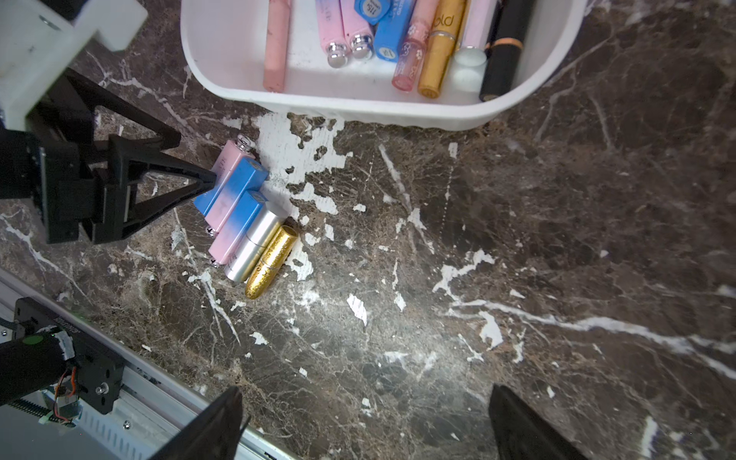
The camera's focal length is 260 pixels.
Prompt: When shrinking the frame from the right edge only, which survives the crop longest, the pink gloss tube at 418,34 or the gold glitter tube at 274,256?
Response: The gold glitter tube

Prompt: Compared with the gold glitter tube at 274,256, which side edge of the frame is the pink gloss tube at 418,34 closer to, left or right?
Response: Right

Prompt: If the items were numbered upward starting from the bottom of the picture, which of the gold glitter tube at 274,256 or the pink gloss tube at 418,34 gets the smaller number?
Response: The gold glitter tube

